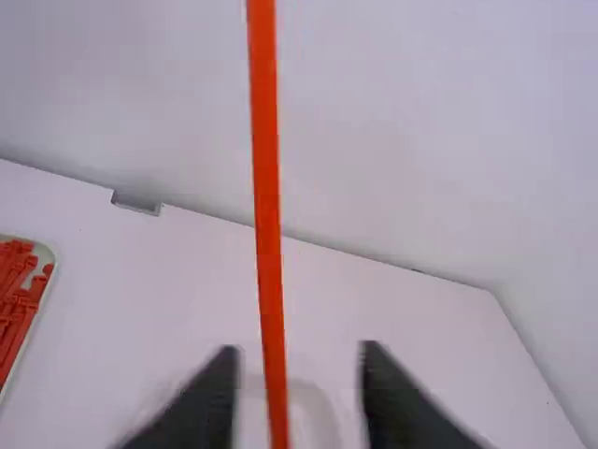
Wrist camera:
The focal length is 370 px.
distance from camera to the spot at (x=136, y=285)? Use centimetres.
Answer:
43.5 centimetres.
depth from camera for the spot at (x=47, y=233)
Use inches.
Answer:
16.7 inches.
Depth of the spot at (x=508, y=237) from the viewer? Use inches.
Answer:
30.5 inches.
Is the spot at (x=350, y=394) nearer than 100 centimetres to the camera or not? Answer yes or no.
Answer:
Yes.
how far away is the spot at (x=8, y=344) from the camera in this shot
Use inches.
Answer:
12.6 inches.
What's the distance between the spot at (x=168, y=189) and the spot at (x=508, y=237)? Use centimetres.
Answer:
68.4 centimetres.
